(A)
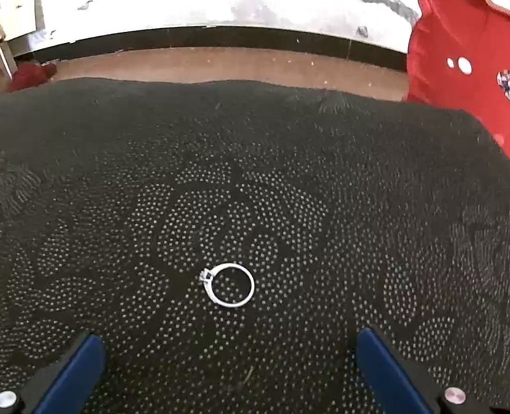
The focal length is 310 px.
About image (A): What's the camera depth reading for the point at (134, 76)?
110.7 centimetres
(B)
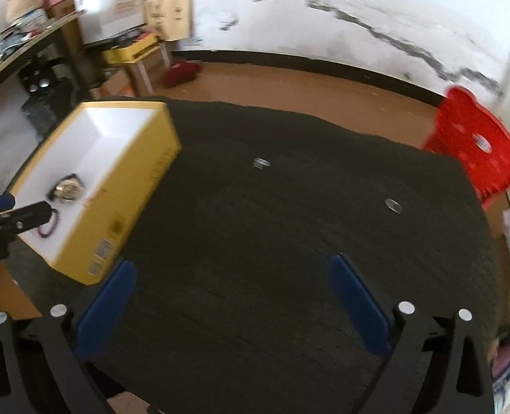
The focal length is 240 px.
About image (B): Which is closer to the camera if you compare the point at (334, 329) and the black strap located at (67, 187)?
the point at (334, 329)
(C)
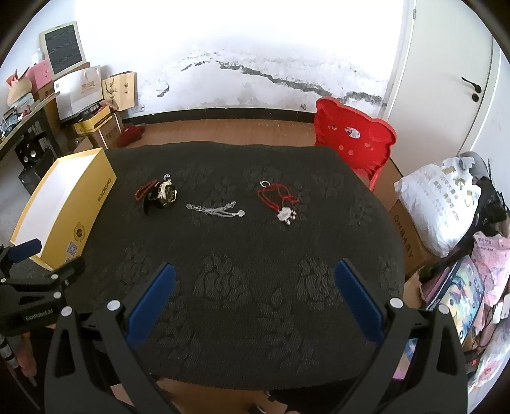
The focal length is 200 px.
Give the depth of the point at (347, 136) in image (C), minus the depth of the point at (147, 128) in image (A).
45.1 centimetres
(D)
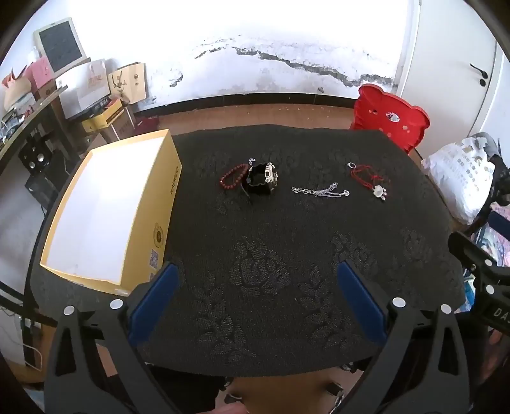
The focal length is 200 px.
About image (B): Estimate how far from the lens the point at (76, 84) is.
80.7 centimetres
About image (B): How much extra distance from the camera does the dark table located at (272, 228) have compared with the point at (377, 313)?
28.0 centimetres
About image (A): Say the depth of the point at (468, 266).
13.4 centimetres
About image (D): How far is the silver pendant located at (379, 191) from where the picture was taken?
37.3 centimetres
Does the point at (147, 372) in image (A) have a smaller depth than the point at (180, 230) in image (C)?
yes
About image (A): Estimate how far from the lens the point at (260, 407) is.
9.3 centimetres
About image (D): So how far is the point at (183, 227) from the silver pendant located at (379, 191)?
41.5 centimetres
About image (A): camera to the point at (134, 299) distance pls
11.6 centimetres
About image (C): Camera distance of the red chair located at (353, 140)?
62.6 centimetres
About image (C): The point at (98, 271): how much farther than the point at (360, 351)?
6.1 centimetres
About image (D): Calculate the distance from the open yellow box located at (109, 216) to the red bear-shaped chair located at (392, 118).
98.0 centimetres
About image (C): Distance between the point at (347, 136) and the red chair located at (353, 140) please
2.7 centimetres
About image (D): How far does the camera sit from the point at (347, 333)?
22.6 centimetres
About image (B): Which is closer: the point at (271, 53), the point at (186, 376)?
the point at (186, 376)
